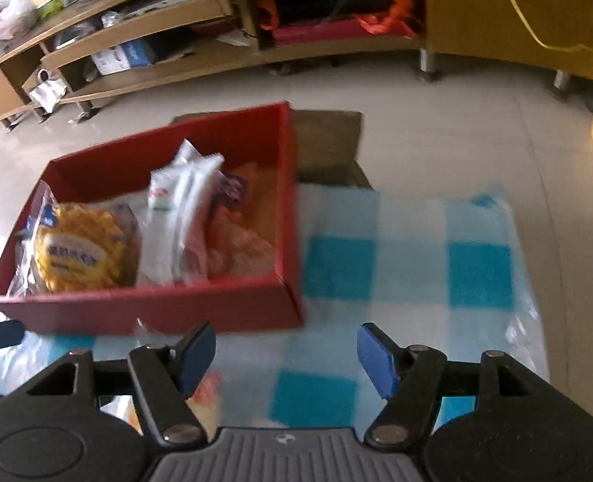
Work out how far pixel 28,293 is from the camera's viewpoint. -> 0.211 m
Estimate the camera's range to pixel 225,408. -> 0.214 m
Tell which is farther away: pixel 262,175 or pixel 403,86. -> pixel 403,86
